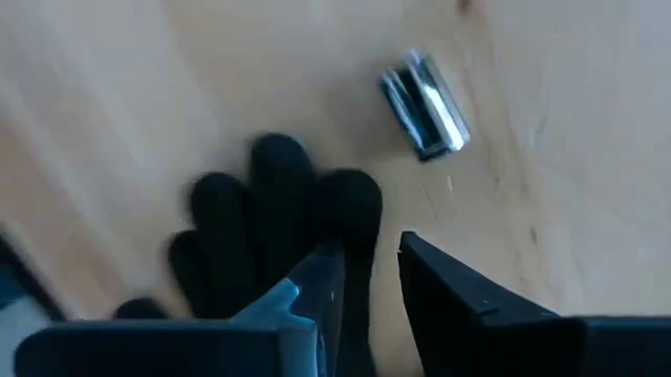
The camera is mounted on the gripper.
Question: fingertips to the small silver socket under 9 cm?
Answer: Yep

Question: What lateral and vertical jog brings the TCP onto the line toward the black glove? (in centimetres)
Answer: Left by 3.2 cm, up by 1.3 cm

